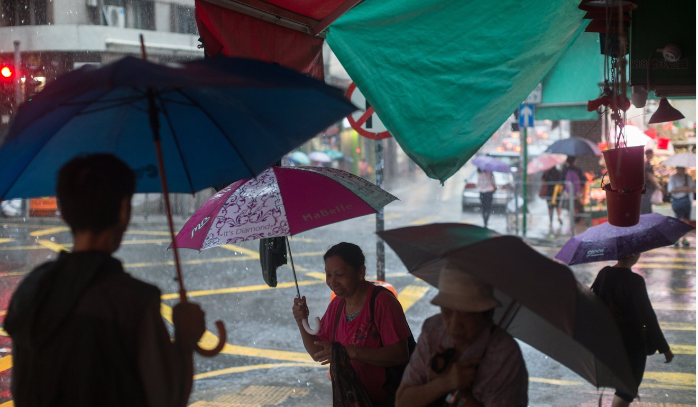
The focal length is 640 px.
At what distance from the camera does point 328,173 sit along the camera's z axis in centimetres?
352

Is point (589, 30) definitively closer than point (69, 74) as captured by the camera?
No

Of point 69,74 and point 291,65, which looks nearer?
point 69,74

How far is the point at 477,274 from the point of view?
204 cm

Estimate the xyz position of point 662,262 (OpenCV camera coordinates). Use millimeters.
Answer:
(6179, 1163, 12641)

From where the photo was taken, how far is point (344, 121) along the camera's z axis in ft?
111

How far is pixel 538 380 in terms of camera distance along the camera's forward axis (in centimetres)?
652

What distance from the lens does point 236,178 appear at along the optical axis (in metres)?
2.93

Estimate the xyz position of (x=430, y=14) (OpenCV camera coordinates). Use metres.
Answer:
(0.51, -1.18, 4.01)

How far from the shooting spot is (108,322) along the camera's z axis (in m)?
1.80

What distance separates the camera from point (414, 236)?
7.50 feet

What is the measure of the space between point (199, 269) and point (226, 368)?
566cm

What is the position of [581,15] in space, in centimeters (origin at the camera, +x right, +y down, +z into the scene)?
(146, -118, 404)

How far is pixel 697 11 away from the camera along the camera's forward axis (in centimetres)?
300

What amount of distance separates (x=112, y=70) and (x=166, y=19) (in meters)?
25.4

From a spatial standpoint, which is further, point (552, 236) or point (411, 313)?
point (552, 236)

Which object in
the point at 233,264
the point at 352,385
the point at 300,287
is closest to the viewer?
the point at 352,385

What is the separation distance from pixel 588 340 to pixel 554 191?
15906 mm

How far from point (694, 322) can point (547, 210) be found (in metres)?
15.3

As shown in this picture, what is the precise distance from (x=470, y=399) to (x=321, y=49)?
293 centimetres

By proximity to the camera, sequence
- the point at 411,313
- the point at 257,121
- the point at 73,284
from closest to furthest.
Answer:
the point at 73,284
the point at 257,121
the point at 411,313

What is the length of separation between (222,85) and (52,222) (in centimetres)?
2043

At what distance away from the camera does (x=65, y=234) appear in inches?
695
